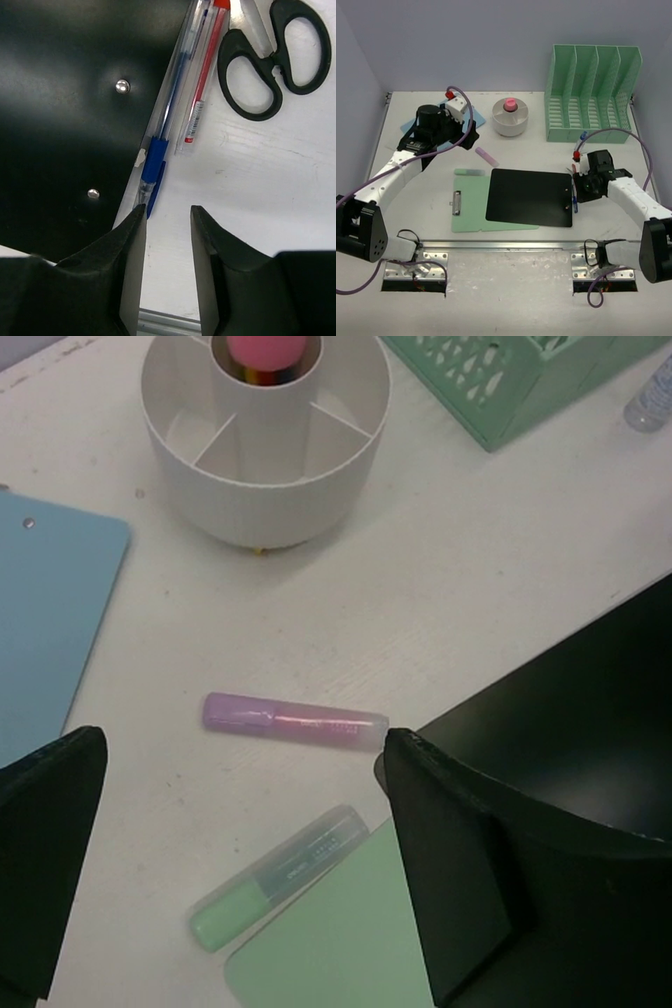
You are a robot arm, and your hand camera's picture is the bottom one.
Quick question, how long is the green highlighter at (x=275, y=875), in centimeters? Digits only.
12.0
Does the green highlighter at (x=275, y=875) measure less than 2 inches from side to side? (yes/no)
yes
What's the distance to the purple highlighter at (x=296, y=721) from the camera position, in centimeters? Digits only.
34.9
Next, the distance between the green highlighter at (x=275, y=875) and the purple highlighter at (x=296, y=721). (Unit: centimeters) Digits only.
9.4
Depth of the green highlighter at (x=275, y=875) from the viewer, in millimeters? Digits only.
326
